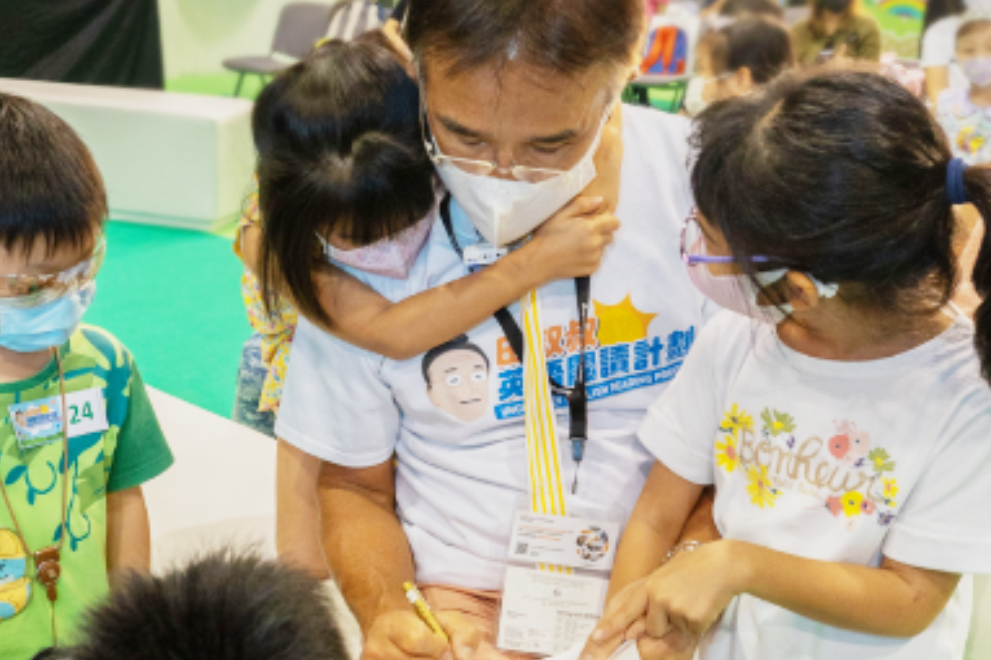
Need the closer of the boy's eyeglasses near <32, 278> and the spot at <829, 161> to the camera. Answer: The spot at <829, 161>.
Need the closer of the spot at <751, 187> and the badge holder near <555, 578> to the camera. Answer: The spot at <751, 187>.
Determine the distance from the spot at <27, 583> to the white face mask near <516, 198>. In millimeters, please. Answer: Around 531 mm.
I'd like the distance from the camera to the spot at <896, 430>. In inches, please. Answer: Around 54.3 in.
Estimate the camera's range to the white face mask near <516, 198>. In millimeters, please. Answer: Around 1568 mm.
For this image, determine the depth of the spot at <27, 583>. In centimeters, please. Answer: Around 159.7 cm.
